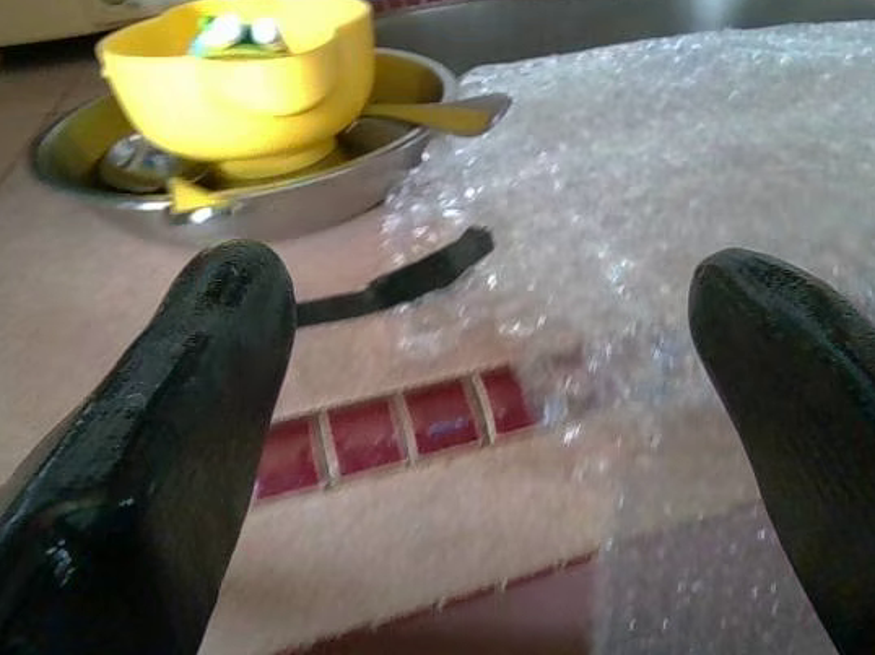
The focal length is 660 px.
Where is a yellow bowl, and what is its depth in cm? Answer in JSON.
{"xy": [283, 106], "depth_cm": 23.3}
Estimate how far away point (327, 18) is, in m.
0.300
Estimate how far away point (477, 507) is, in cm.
17.7
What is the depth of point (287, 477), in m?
0.165
